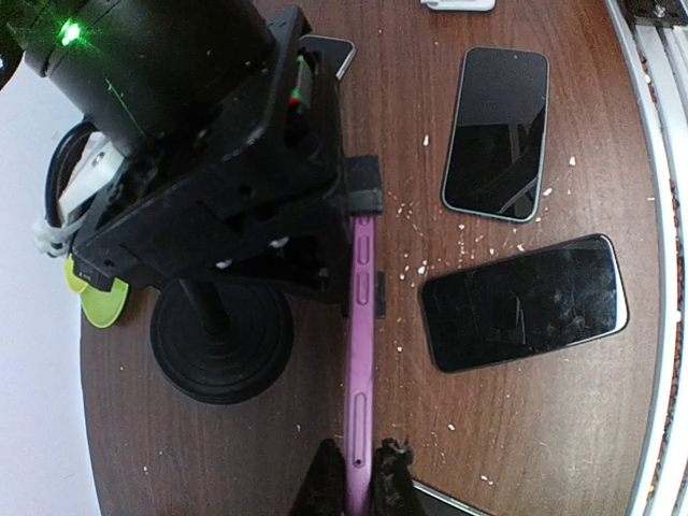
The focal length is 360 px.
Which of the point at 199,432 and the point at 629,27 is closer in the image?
the point at 629,27

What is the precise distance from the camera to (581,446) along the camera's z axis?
208mm

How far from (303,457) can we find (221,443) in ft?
0.322

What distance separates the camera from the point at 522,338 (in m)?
0.228

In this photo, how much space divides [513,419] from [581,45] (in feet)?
1.020

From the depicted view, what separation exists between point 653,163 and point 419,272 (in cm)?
20.7

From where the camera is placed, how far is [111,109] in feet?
0.215

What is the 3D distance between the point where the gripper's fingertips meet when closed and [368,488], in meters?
0.019

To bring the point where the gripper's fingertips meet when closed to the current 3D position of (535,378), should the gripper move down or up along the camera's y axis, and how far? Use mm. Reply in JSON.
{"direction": "down", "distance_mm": 25}

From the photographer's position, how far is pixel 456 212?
26.1 centimetres

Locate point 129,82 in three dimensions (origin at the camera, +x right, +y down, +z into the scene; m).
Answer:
(-0.049, -0.041, 0.061)

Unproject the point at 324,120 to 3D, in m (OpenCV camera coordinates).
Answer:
(-0.007, -0.037, 0.084)

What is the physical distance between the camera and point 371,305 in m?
0.099

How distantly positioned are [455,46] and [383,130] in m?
0.105

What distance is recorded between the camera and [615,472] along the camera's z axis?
0.193 metres

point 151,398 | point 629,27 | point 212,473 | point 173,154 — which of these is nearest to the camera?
point 173,154

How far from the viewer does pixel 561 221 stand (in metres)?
0.231

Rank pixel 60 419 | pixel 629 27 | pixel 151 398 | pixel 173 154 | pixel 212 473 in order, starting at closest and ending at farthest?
1. pixel 173 154
2. pixel 629 27
3. pixel 212 473
4. pixel 151 398
5. pixel 60 419

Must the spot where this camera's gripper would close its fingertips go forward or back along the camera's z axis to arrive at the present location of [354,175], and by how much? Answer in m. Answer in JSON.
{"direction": "forward", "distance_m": 0.027}

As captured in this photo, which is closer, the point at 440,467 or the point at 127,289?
the point at 440,467

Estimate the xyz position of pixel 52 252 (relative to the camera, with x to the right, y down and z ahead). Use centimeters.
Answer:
(-11.5, -0.6, 10.5)

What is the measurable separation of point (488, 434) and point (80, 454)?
2.092 feet

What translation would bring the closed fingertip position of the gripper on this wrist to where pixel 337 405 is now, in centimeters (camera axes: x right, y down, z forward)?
(-1.5, 5.9, 19.0)

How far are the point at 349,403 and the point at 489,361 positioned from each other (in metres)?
0.181

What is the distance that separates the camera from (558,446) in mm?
214

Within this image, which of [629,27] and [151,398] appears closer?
[629,27]

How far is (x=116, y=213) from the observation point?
7.3cm
